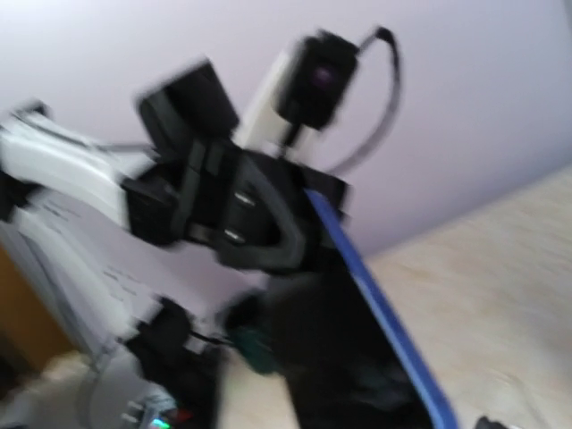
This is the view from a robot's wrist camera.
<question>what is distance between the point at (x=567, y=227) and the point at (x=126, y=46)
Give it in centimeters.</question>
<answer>67.9</answer>
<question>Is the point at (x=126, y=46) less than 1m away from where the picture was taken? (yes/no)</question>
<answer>yes</answer>
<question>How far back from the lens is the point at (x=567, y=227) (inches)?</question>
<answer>21.9</answer>
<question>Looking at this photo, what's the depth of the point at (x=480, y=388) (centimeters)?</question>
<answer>41.6</answer>
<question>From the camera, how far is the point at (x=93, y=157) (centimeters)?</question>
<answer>40.4</answer>
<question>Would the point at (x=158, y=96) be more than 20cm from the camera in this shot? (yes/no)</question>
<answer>yes</answer>
